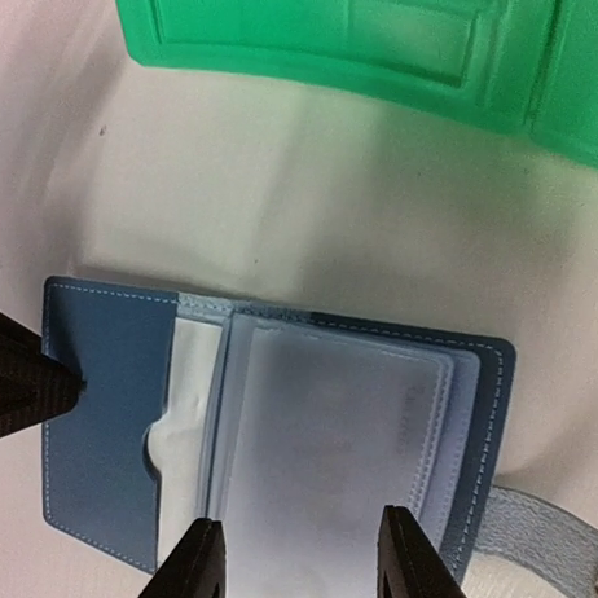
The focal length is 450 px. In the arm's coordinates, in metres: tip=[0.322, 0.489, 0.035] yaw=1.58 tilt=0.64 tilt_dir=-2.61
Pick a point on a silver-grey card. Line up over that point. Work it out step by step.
Silver-grey card: at (328, 440)
Going straight down, the gripper lands at: (321, 503)
Gap right in the image ≈ 0.002 m
Gap up in the image ≈ 0.018 m
Image right, in the arm's axes = (cos(yaw), sin(yaw)) = (cos(1.58), sin(1.58)) = (-0.009, 1.000)
Image up, in the arm's axes = (-sin(yaw), cos(yaw)) = (-1.000, -0.009)
Move = gap right × image right + gap up × image up = 0.002 × (-0.009, 1.000) + 0.018 × (-1.000, -0.009) = (-0.018, 0.002) m
Target = tip + move = (0.322, 0.489) + (-0.018, 0.002) = (0.304, 0.491) m
Distance to move = √((-0.018)² + 0.002²) = 0.018 m
Lined up before moving (within 0.02 m)? 0.018 < 0.02, so yes
